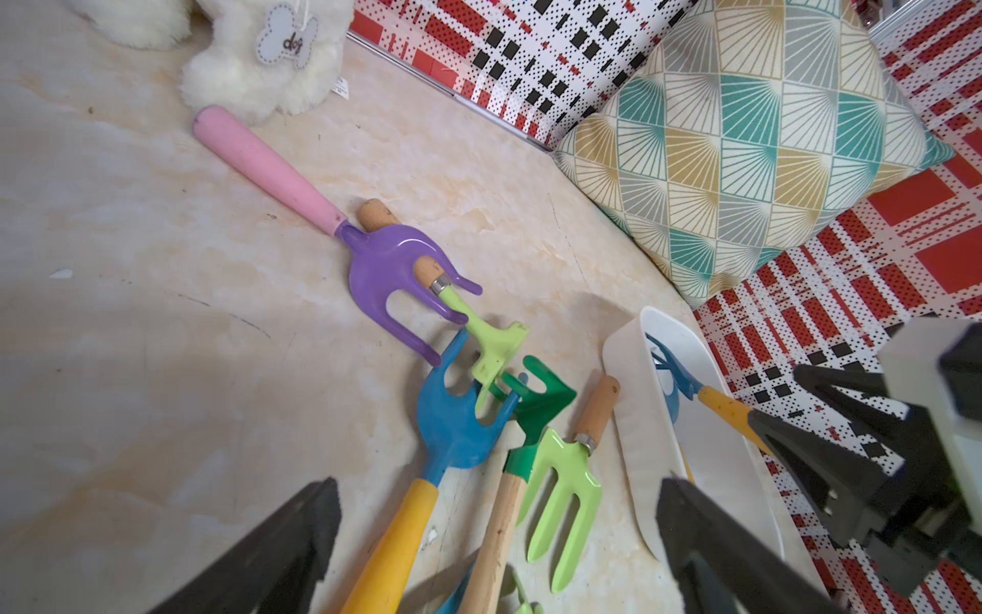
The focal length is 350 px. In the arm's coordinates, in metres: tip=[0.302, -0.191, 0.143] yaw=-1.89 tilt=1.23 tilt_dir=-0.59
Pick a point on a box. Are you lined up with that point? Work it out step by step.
Box: pixel (632, 425)
Going straight down, the gripper lands at: (341, 543)
Offset right in the picture ≈ 0.249 m
Offset up in the picture ≈ 0.104 m
Picture right, in the arm's axes = (cos(yaw), sin(yaw)) = (cos(-1.89), sin(-1.89)) = (-0.314, -0.949)
Picture up, in the arm's axes = (-sin(yaw), cos(yaw)) = (0.949, -0.314)
Move = offset right × picture right + offset up × picture up = 0.249 × (-0.314, -0.949) + 0.104 × (0.949, -0.314) = (0.021, -0.269) m
Goal = tip + move = (0.302, -0.191) + (0.021, -0.269) = (0.323, -0.460) m
Length of the move = √(0.021² + (-0.269)²) = 0.270 m
Lined up (within 0.02 m)? 0.270 ≥ 0.02, so no
